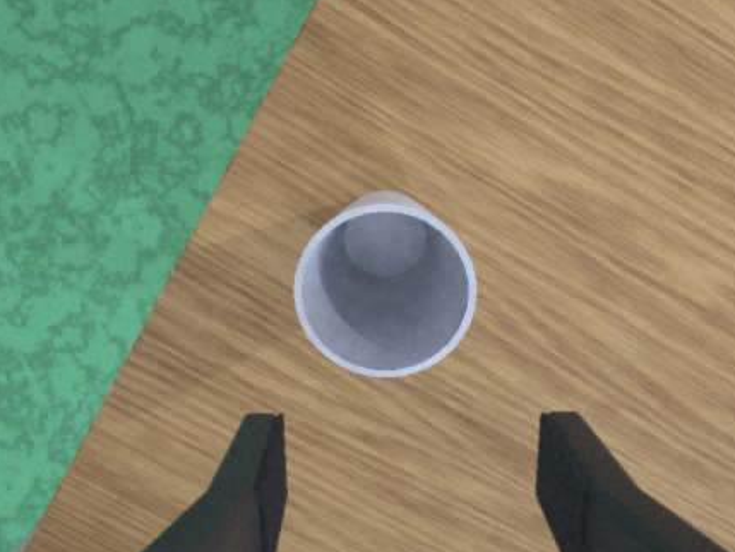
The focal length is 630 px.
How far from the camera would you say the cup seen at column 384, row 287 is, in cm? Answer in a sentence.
In this image, the depth of the cup seen at column 384, row 287 is roughly 32.8 cm.
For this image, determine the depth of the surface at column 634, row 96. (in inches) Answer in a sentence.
The surface at column 634, row 96 is at a depth of 12.4 in.
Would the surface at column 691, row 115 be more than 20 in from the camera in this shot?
Nope
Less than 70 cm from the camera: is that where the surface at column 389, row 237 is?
Yep
